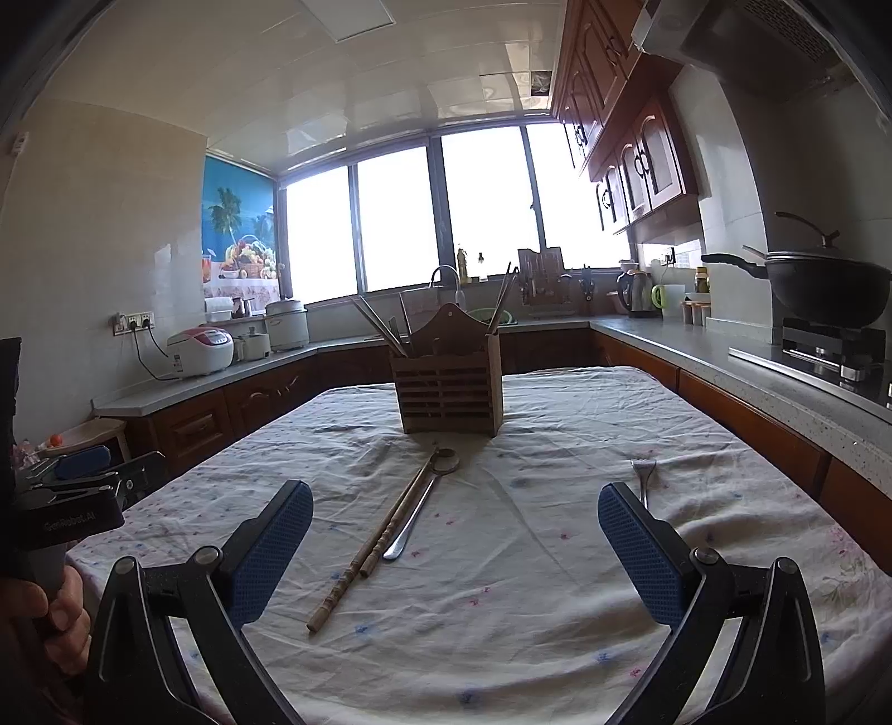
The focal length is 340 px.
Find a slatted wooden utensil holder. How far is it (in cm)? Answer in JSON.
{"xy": [450, 386], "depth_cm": 47.5}
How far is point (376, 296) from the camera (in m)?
2.313
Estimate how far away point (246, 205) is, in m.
1.962
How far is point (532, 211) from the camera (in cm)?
212.2
